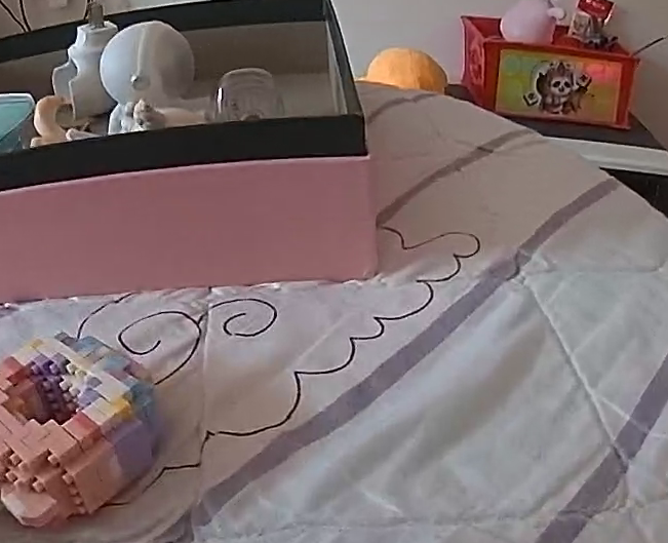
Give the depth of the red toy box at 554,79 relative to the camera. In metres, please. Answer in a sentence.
The red toy box at 554,79 lies at roughly 1.149 metres from the camera.

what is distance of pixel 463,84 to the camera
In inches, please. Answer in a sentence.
From the viewpoint of this photo, pixel 463,84 is 52.9 inches away.

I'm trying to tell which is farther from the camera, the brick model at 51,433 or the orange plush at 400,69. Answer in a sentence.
Ranking the brick model at 51,433 and the orange plush at 400,69 by depth, the farther comes out as the orange plush.

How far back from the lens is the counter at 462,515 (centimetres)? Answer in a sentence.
The distance from the camera to the counter at 462,515 is 13.7 centimetres.

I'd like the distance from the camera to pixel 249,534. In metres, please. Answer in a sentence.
In this image, the depth of pixel 249,534 is roughly 0.135 metres.

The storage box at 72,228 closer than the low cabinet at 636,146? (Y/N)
Y

